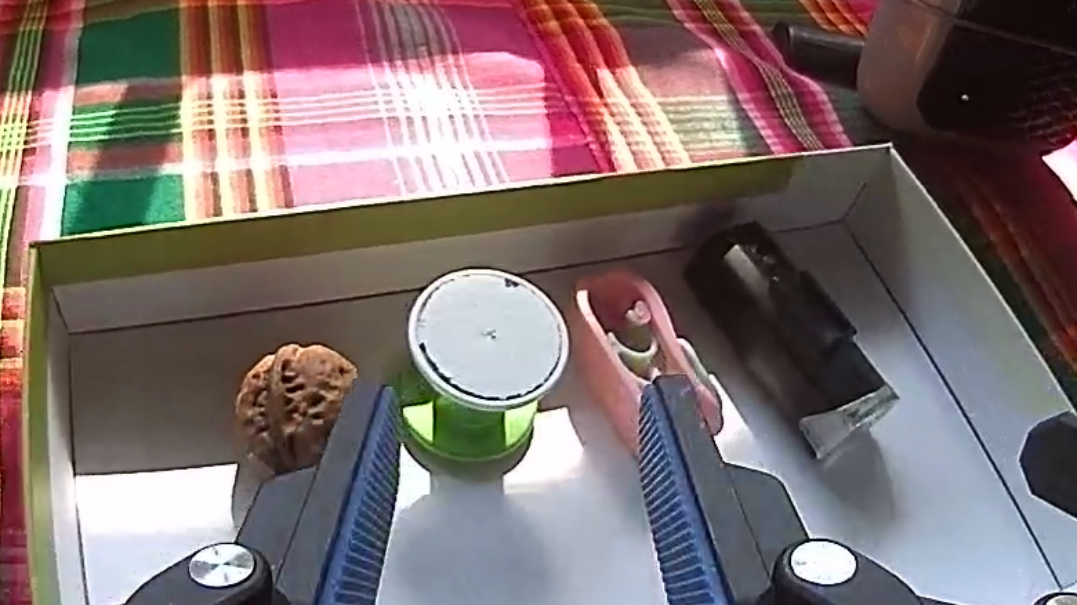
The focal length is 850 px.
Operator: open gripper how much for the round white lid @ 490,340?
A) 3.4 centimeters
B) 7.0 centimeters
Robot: A)
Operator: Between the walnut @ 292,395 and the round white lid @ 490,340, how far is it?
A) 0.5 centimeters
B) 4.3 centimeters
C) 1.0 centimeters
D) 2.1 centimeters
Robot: B)
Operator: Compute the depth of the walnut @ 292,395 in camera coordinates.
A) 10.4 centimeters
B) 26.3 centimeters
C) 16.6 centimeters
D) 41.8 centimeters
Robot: C)
